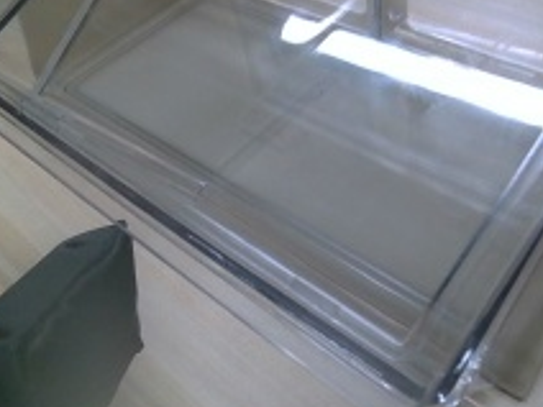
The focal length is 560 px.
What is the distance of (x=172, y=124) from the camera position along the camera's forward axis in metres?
0.262

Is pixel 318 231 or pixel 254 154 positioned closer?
pixel 318 231

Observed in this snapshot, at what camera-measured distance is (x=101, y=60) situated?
0.306 metres

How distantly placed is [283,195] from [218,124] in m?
0.056

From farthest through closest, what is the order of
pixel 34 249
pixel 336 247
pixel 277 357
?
1. pixel 34 249
2. pixel 336 247
3. pixel 277 357

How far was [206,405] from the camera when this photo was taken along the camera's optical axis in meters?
0.171

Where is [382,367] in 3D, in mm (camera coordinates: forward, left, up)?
(85, -17, -26)

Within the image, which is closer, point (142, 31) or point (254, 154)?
point (254, 154)

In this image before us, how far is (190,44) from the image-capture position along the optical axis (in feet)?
0.987

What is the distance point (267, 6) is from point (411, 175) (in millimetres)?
149

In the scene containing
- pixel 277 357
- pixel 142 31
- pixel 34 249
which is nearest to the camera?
pixel 277 357

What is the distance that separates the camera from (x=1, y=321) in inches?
2.72

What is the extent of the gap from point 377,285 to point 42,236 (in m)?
0.138

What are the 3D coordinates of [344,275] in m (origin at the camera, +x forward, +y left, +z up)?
(0.192, -0.026, -0.025)

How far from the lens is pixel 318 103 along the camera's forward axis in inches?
9.96

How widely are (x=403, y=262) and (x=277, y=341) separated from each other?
0.169 feet

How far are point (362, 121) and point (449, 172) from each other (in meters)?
0.046

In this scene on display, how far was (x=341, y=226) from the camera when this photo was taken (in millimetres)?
206

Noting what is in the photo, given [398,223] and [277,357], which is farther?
[398,223]

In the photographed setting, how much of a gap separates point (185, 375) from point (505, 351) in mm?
99

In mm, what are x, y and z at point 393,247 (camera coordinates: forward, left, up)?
(195, -43, -15)

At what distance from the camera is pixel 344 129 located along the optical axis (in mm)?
239

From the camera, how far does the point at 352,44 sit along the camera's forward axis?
0.275 meters
